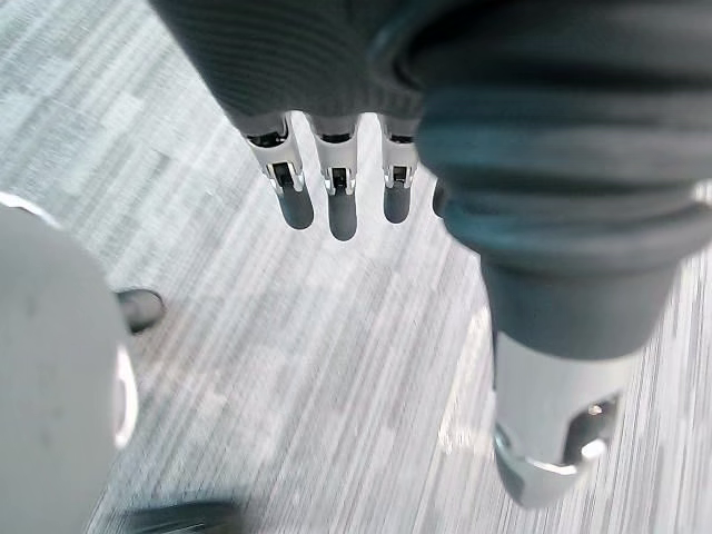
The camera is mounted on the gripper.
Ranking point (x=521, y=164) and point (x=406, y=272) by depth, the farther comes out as point (x=406, y=272).
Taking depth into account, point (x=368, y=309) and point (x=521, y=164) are 552 millimetres apart.
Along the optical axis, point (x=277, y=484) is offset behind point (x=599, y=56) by 474 millimetres.
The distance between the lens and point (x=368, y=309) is 590 millimetres.
